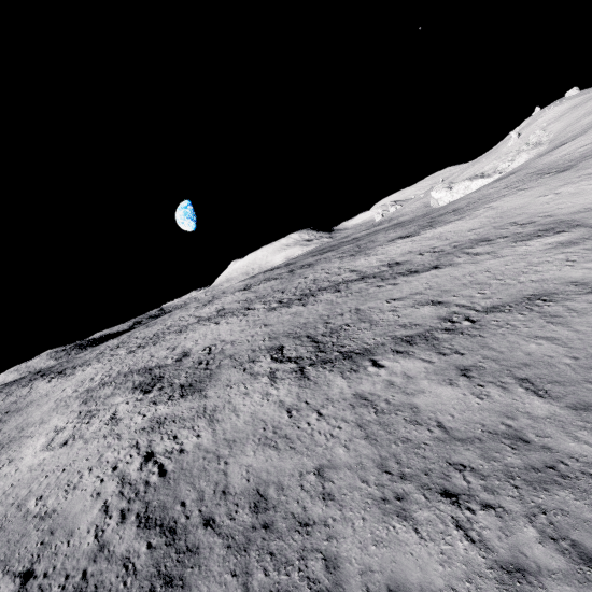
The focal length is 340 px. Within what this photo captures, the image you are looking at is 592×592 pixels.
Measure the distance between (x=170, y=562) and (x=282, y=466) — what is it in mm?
4384

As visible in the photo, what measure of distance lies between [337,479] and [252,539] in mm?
3104

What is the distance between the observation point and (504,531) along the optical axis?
8.13 metres

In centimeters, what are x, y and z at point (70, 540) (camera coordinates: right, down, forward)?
(-853, 928, 1327)

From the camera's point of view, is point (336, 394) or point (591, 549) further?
point (336, 394)

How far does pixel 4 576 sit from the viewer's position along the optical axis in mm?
12777

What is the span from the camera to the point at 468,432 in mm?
11331

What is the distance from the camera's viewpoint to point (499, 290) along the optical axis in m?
20.5

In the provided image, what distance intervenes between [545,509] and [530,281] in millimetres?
15307

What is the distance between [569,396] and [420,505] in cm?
636

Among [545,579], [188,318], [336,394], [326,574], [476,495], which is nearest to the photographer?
[545,579]

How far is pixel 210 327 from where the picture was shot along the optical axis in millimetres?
42900

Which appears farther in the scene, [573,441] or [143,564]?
[143,564]

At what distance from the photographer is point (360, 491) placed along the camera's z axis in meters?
10.6

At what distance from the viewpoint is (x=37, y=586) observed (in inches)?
460

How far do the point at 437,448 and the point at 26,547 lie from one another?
16356 mm

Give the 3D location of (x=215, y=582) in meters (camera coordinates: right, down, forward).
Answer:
(-2.17, 7.78, 9.44)

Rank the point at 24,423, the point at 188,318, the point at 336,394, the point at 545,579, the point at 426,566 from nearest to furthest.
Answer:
the point at 545,579 → the point at 426,566 → the point at 336,394 → the point at 24,423 → the point at 188,318

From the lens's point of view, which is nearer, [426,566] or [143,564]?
[426,566]

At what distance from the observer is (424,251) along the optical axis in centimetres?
3590

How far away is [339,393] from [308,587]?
8.40m

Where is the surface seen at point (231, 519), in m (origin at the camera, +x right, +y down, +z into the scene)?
(-2.09, 7.31, 11.36)

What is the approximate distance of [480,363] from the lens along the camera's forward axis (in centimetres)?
1459
